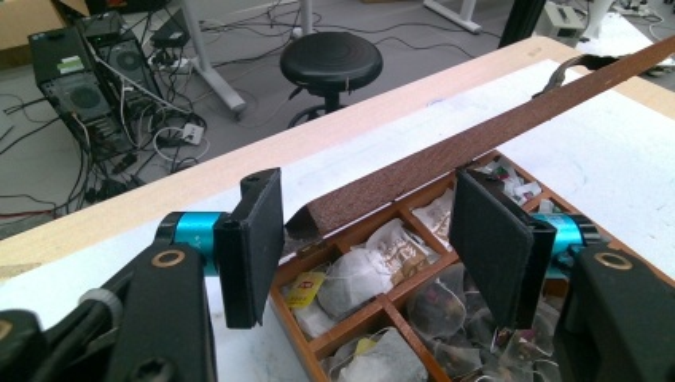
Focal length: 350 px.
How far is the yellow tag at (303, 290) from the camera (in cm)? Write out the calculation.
True span ≈ 2.8 cm
Opposite edges: (294, 307), (313, 272)
Apparent span = √((313 − 294)² + (307 − 272)²) = 40 px
Depth = focal length × true span / apparent span = 350 × 2.8 / 40 = 24.5 cm
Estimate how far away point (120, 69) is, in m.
1.343
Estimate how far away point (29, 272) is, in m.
0.310
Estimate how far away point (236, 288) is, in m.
0.081
